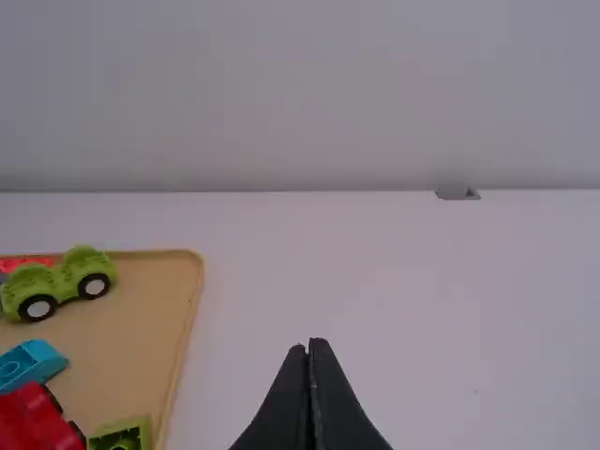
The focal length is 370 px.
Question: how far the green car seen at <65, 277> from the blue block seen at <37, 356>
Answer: ~0.096 m

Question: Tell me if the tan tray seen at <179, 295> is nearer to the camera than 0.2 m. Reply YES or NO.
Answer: NO

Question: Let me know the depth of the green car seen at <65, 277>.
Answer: ~0.359 m

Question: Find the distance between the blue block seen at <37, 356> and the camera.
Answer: ~0.283 m

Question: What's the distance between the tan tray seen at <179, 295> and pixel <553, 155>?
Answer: ~0.598 m

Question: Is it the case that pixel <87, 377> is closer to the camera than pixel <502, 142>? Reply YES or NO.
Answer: YES

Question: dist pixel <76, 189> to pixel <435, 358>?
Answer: ~0.580 m

